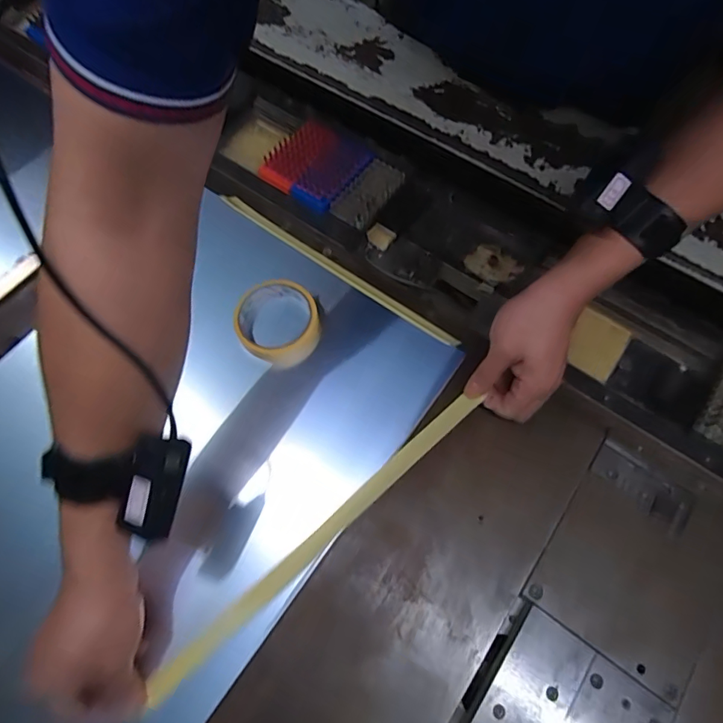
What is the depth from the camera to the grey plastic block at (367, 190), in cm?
59.3
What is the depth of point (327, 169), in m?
0.598
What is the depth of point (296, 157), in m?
0.597
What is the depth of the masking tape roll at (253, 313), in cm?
52.4
